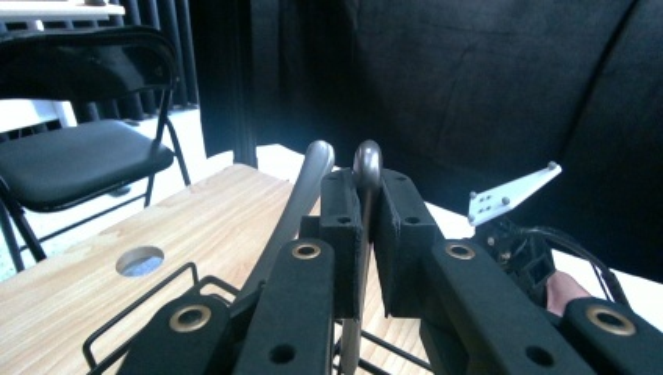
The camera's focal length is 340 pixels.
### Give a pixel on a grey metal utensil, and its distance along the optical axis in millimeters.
[365, 167], 97 mm

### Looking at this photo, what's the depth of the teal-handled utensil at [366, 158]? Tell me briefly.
I can't see the teal-handled utensil here.

